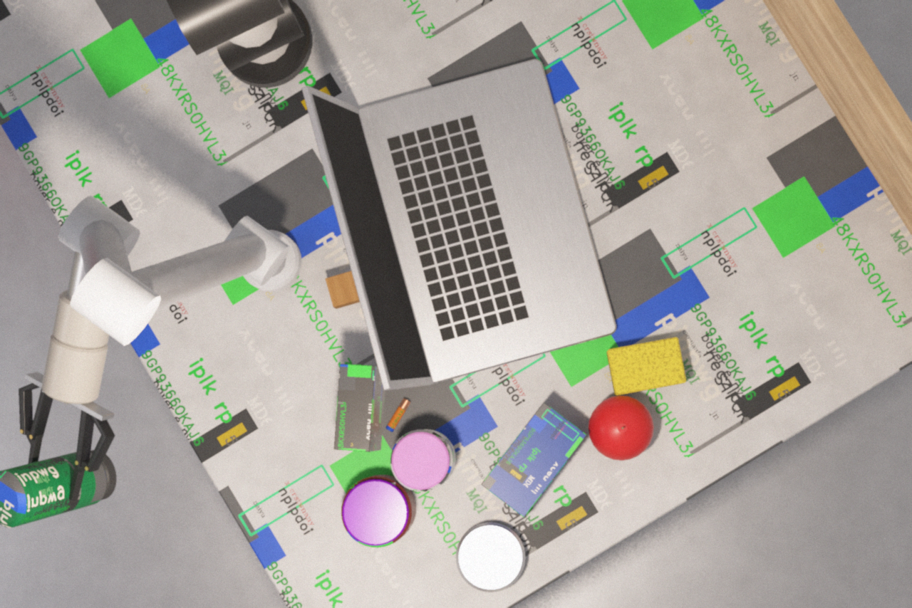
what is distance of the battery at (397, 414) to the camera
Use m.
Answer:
2.34 m.
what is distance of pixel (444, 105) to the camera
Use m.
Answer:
2.36 m.
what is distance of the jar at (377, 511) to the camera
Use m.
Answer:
2.24 m.
